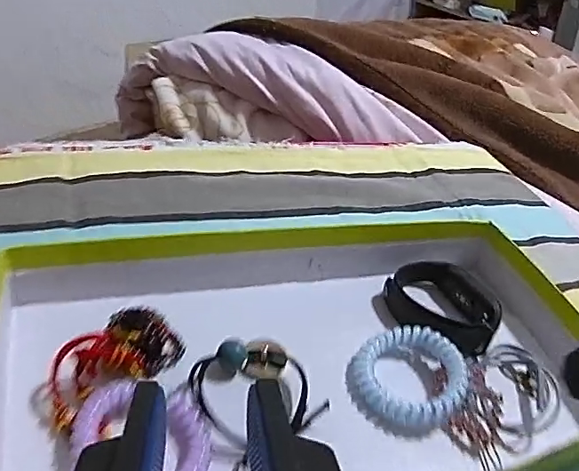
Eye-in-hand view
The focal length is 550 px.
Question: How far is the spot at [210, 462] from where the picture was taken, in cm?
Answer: Approx. 19.1 cm.

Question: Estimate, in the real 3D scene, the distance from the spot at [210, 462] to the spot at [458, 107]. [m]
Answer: Approx. 0.607 m.

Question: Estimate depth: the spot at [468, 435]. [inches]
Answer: Approx. 8.8 in.

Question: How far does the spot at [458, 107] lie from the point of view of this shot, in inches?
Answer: Approx. 26.9 in.

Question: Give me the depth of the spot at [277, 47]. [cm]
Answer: Approx. 67.3 cm.

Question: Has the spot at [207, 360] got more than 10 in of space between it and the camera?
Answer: No.

